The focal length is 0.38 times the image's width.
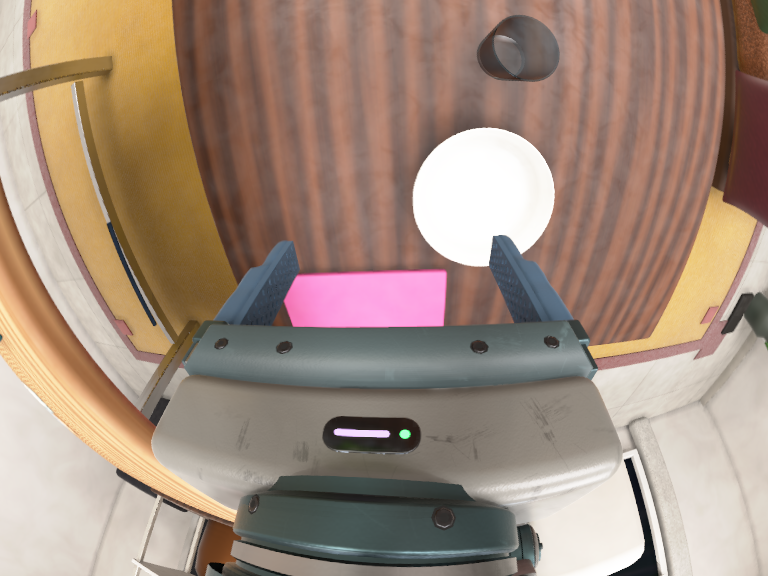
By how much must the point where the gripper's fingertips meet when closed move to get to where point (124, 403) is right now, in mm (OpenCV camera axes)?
(-245, 127, 21)

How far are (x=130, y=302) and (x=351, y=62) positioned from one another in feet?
5.280

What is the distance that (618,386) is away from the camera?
133.3cm

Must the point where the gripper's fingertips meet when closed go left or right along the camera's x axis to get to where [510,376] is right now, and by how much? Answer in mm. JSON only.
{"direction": "right", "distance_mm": 25}

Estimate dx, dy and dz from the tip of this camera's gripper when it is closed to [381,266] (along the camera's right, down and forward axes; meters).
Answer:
(-0.009, -0.013, 0.295)

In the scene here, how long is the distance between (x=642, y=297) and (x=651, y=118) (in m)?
0.361

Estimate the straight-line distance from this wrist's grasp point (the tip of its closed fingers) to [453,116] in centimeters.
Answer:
26.1

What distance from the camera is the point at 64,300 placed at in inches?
49.81

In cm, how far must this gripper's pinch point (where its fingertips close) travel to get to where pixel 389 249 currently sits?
27.9

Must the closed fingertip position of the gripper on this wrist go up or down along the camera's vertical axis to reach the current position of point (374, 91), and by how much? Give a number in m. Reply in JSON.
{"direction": "up", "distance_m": 0.221}

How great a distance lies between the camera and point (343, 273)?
0.460 m

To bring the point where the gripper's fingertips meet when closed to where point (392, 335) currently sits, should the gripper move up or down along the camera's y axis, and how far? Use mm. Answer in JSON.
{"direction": "down", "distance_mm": 33}

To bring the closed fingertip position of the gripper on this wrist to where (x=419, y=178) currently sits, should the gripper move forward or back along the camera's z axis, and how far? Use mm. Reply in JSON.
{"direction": "forward", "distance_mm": 158}

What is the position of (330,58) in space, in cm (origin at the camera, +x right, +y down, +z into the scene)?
(-6.6, -28.1, 28.1)

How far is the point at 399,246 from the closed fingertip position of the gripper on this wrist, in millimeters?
276

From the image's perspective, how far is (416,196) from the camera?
0.336 meters

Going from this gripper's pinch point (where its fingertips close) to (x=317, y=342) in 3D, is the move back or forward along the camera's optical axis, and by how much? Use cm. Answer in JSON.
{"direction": "back", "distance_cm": 8.7}

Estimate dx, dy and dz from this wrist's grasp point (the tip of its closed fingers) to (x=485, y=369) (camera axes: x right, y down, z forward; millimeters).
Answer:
(19, 39, -98)

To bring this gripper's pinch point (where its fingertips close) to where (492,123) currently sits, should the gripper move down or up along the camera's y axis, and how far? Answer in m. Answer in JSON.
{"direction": "up", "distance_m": 0.189}

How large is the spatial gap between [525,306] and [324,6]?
1.294 feet
